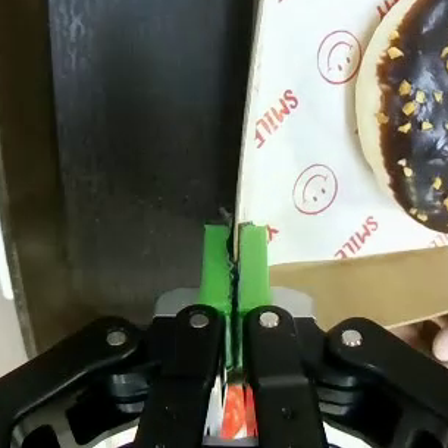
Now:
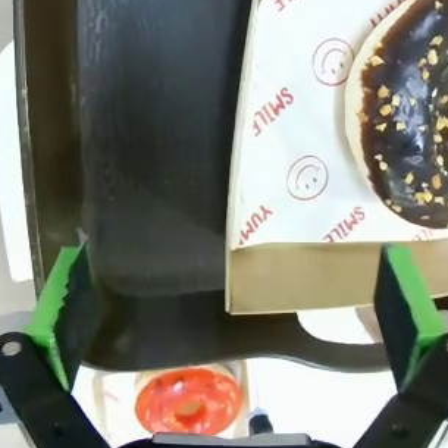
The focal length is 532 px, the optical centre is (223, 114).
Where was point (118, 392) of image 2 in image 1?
hidden
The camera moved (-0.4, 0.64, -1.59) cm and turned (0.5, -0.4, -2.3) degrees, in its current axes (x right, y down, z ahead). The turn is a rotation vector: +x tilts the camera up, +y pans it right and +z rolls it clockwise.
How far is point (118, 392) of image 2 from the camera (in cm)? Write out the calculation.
Match in image 1: hidden, so can't triangulate
Estimated depth ~ 41.7 cm
